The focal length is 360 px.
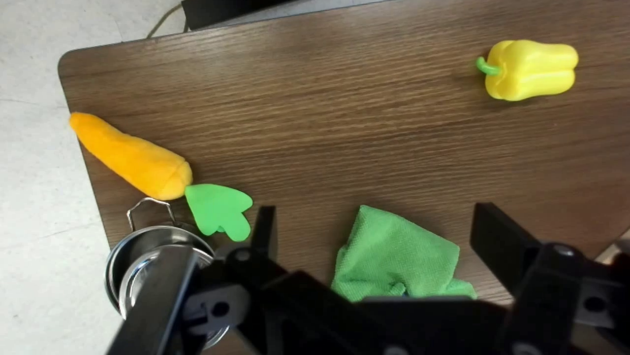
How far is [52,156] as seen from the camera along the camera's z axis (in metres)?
0.99

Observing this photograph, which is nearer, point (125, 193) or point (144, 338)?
point (144, 338)

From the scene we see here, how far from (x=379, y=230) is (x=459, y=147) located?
105 millimetres

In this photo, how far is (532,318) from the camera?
75 millimetres

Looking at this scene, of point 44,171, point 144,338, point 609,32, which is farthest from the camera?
point 44,171

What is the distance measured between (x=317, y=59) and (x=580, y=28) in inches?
8.90

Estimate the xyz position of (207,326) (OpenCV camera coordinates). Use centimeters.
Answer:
(-3.0, 4.1, 10.0)

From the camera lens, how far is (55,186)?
3.295 ft

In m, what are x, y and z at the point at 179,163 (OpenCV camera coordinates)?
(-0.112, -0.012, 0.297)

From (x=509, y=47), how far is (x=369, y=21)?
11.1 cm

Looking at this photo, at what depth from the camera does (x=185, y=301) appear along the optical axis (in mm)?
95

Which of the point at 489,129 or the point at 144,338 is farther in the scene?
the point at 489,129

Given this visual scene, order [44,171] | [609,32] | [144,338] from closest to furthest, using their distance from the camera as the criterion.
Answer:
1. [144,338]
2. [609,32]
3. [44,171]

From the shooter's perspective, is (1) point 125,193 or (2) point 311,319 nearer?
(2) point 311,319

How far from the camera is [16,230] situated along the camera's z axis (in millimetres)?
1030

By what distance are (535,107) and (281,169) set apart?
0.23 m

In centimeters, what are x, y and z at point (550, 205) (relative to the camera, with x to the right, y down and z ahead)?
(22.2, 2.6, 34.3)

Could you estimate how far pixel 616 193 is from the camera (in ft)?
1.12

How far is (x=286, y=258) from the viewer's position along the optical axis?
34.6 cm

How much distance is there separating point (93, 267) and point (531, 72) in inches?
46.53

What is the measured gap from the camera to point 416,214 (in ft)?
1.12

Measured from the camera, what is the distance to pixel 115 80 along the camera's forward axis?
304mm

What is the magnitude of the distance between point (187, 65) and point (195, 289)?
0.25 metres
